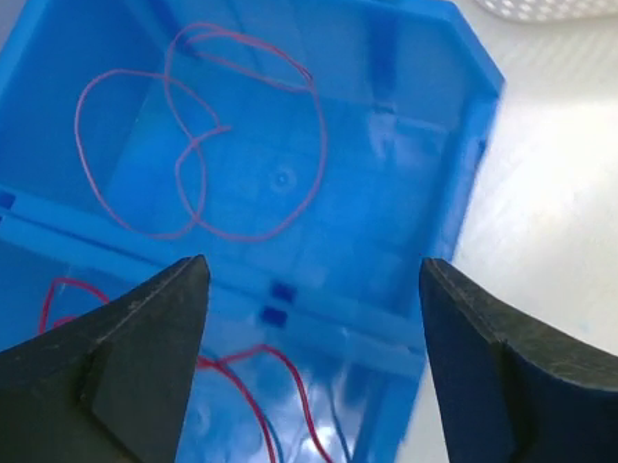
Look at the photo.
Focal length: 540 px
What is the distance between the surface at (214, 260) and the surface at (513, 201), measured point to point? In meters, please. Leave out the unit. 0.193
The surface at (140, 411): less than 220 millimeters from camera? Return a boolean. True
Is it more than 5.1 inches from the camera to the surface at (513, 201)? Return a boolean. True
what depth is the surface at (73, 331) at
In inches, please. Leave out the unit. 3.8
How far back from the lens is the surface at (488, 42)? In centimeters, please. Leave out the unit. 34.7
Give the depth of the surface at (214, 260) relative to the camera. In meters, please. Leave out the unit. 0.227
